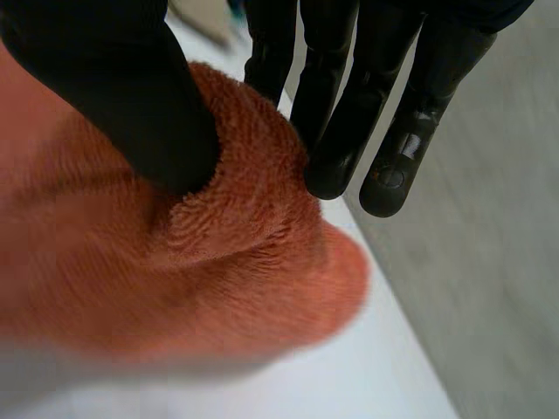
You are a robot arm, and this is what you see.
Estimate how far from the lens pixel <507, 44> is. Answer in cm. A rough figure will do. Don't use digits.
fifty-three centimetres

Is pixel <348, 364> nearer the camera than pixel <524, 229>, or is it the reverse?
pixel <348, 364>

What depth would a depth sensor at the camera report for pixel <550, 214>, in cm? A rough figure will do. Don't use digits.
fifty centimetres

I'm trying to tell which is farther from the camera, pixel <271, 363> or pixel <509, 82>.
pixel <509, 82>

What's the z-distance of pixel <410, 133> from the camera, in cm? A rough figure will do. Don't use digits.
twelve centimetres

